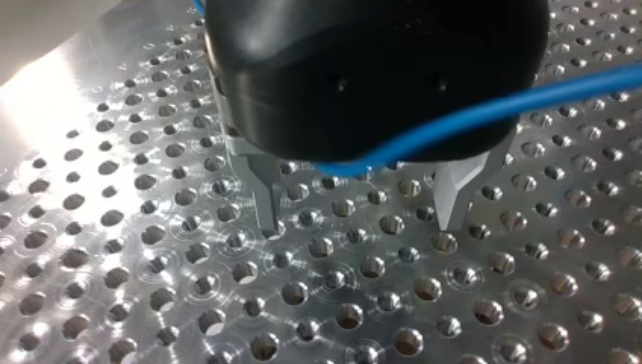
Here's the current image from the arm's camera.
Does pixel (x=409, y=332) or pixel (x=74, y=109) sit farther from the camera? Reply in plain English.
Pixel (x=74, y=109) is deeper.
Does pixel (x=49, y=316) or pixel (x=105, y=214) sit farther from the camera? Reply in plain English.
Pixel (x=105, y=214) is deeper.
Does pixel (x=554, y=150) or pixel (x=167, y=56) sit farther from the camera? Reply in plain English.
Pixel (x=167, y=56) is deeper.
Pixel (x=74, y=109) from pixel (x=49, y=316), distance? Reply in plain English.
Around 11.0 cm, point to point.
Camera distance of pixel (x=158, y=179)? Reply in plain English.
Estimated at 19.3 cm.
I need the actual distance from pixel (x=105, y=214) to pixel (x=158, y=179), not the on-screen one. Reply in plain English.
My estimate is 2.4 cm.
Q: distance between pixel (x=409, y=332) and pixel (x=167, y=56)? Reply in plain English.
The distance is about 19.1 cm.
